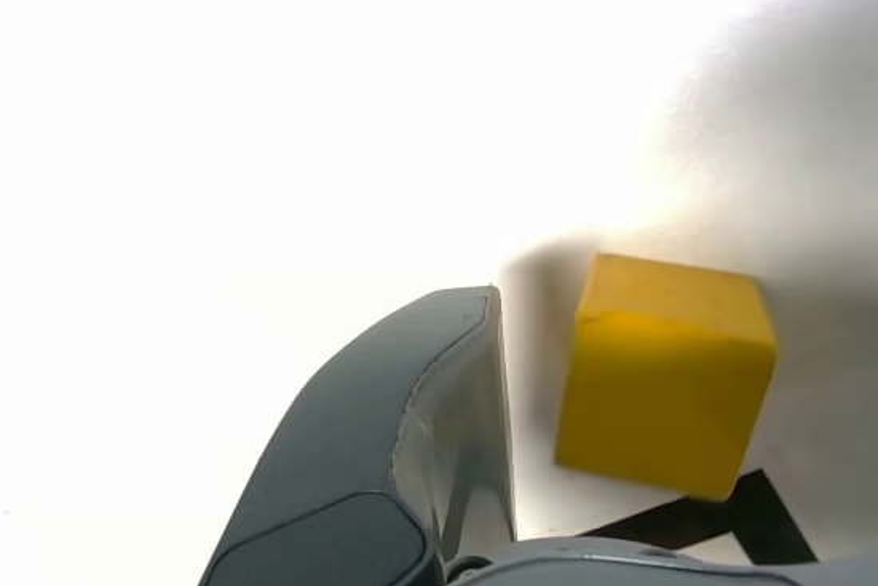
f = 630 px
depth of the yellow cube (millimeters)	125
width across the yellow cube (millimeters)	39
